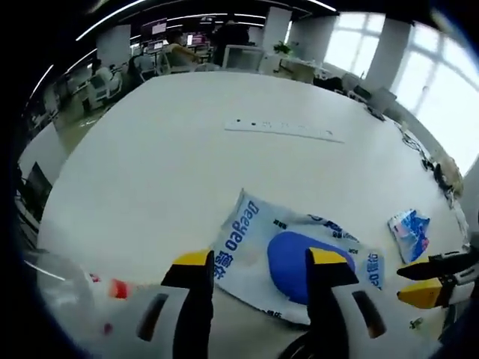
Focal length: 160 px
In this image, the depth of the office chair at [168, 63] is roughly 149 cm.
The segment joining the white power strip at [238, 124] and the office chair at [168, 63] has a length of 231 cm.
